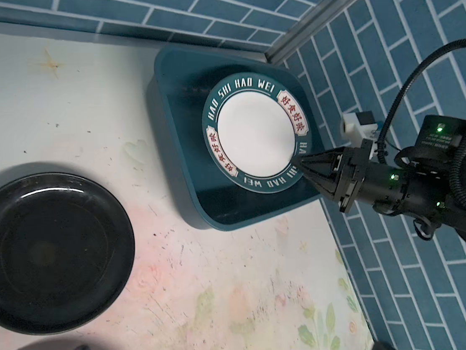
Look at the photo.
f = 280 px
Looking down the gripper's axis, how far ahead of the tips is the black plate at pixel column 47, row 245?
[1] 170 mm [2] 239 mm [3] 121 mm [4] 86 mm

1

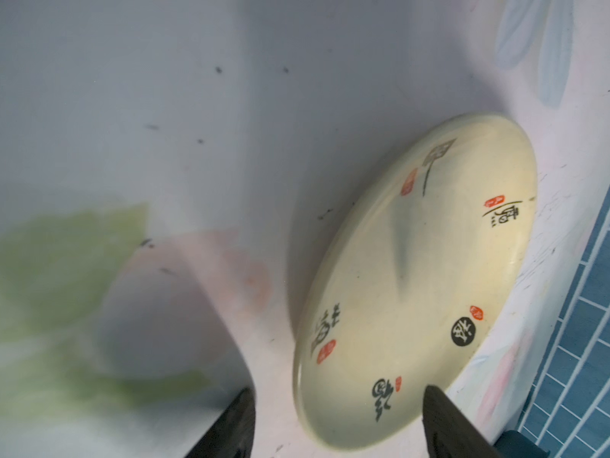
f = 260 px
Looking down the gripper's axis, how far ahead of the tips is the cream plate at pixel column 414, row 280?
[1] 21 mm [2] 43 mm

2

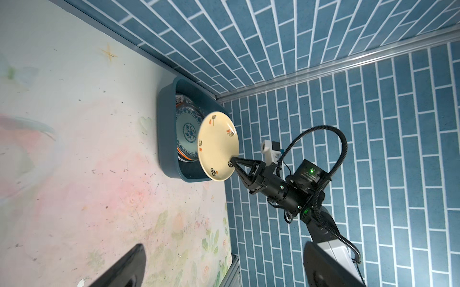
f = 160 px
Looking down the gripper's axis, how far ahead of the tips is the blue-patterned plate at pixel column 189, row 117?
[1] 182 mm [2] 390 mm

2

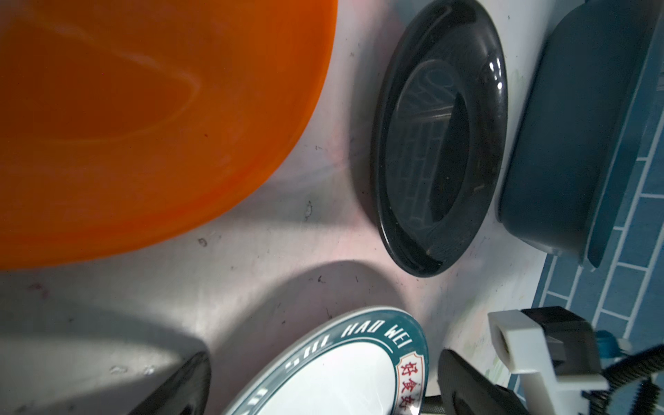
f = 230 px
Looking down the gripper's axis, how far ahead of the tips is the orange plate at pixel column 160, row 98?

13 mm

